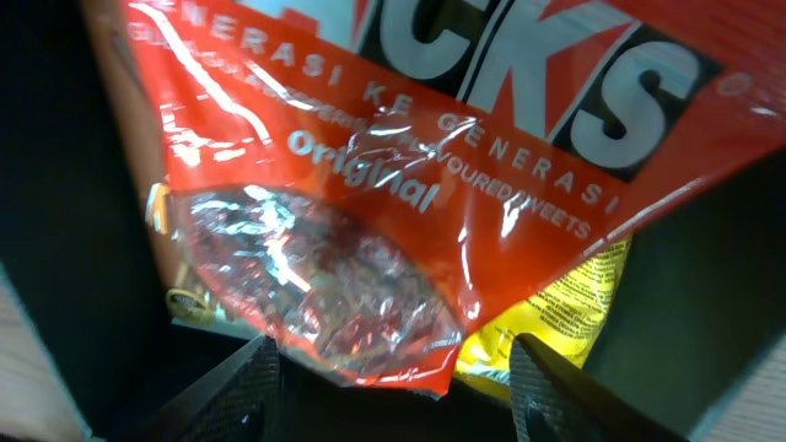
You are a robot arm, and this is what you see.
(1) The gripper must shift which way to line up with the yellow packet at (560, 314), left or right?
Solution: Right
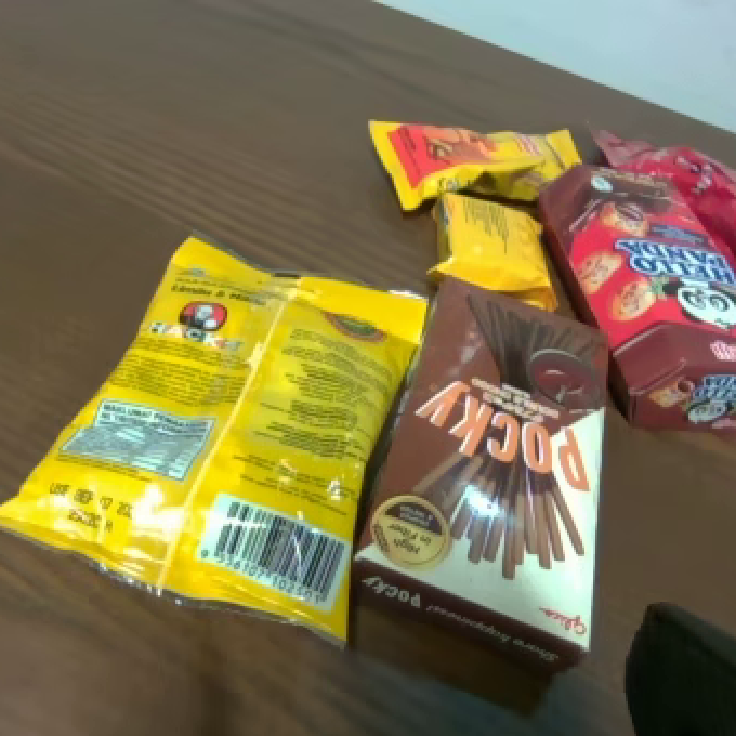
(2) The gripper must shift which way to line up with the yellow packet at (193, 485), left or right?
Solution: Left
